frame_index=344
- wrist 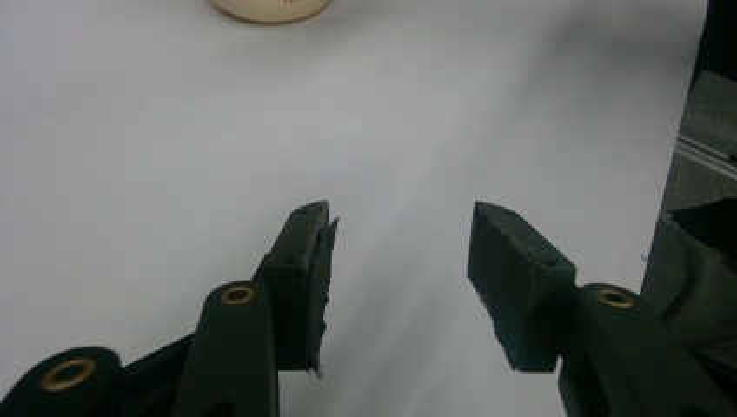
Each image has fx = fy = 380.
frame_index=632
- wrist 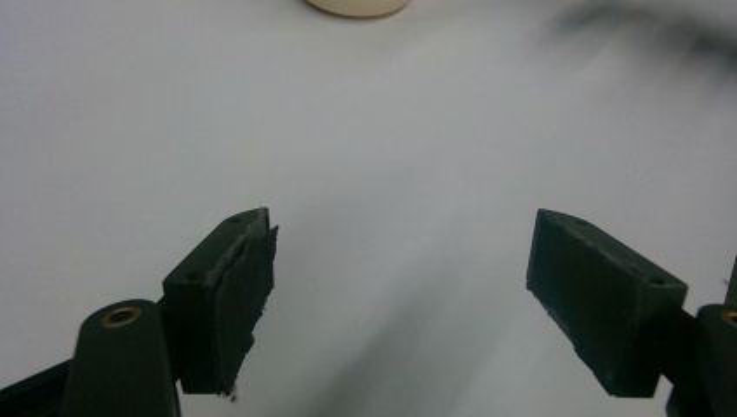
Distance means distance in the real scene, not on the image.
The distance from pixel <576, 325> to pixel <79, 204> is 21.4 cm.
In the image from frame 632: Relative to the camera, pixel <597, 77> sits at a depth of 28.0 cm.
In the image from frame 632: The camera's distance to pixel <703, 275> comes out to 19.4 cm.
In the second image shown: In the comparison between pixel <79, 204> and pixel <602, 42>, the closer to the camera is pixel <79, 204>.
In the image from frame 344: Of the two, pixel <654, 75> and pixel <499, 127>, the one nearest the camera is pixel <499, 127>.
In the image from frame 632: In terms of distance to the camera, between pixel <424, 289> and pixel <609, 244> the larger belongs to pixel <424, 289>.
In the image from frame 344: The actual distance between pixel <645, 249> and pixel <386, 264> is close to 14.5 cm.
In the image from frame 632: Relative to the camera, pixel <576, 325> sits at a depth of 8.4 cm.
